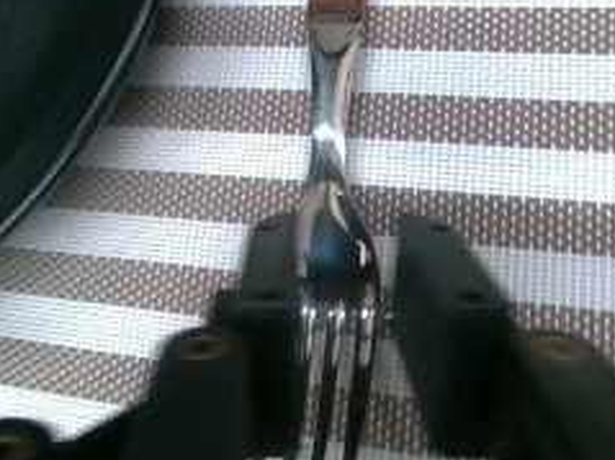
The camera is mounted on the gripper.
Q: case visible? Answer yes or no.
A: no
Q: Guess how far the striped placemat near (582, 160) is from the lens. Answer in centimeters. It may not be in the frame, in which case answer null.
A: 12 centimetres
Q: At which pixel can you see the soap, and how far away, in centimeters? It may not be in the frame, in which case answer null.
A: null
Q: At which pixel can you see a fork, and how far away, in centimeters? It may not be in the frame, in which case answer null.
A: (333, 247), 10 centimetres
